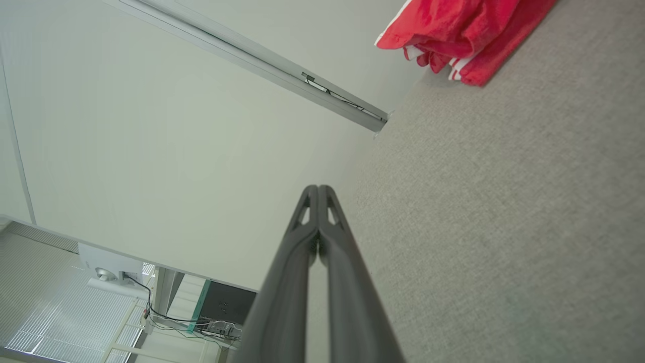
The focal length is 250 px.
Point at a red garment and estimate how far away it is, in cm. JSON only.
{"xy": [446, 32], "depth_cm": 19.7}
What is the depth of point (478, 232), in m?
0.17
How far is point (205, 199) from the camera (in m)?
0.86
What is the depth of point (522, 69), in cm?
18.8
